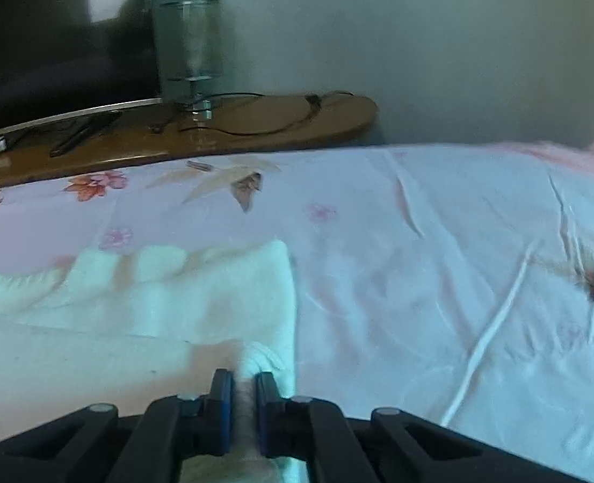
How far is the spot at pixel (546, 136) from me, looking through this camera? [meters] No need to be exact. Leave out the unit. 1.23
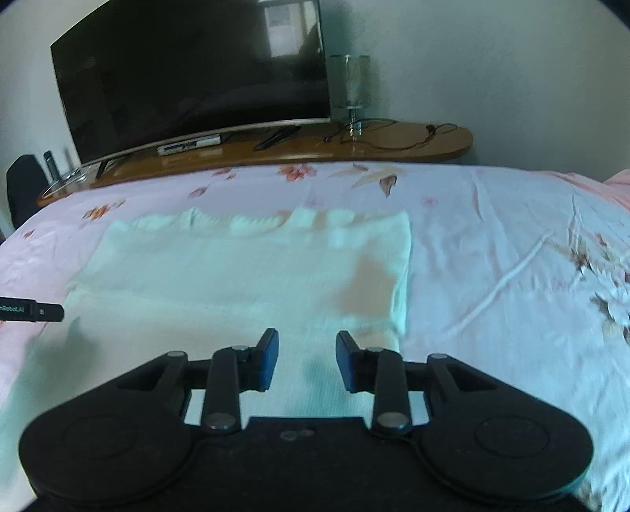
How far is the spot at pixel (360, 120) from me, looking through this camera? [meters] No need to be exact. Leave out the unit. 0.96
